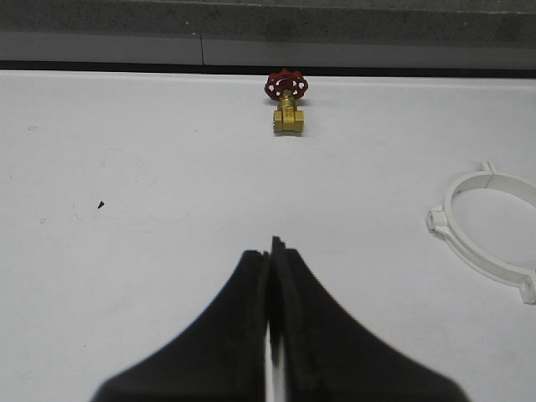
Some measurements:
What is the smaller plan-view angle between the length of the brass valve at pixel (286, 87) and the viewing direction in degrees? 4 deg.
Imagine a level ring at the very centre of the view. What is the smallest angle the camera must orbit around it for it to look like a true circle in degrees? 39 deg.
